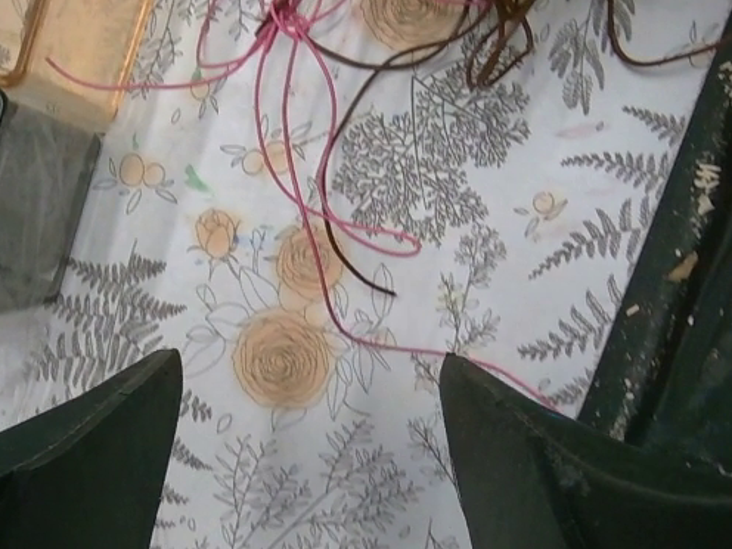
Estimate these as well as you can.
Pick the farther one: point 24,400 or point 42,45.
Point 24,400
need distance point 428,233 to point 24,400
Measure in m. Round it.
Around 0.18 meters
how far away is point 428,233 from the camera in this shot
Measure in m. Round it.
Around 0.22 meters
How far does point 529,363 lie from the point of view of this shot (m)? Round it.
Around 0.22 meters
